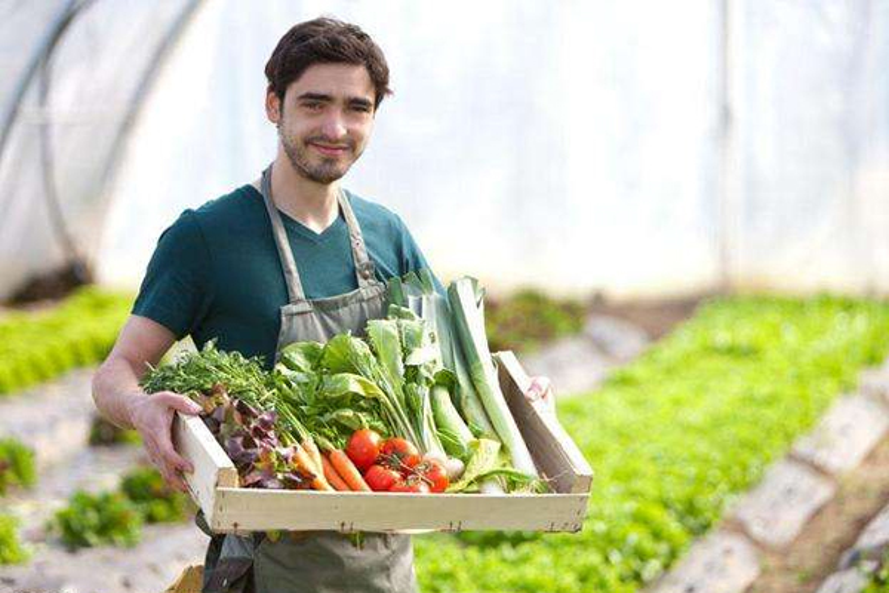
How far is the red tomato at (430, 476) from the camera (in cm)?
385.7
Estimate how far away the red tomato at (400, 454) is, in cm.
391.0
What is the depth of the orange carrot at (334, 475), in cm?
376.0
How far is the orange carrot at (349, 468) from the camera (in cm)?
379.1
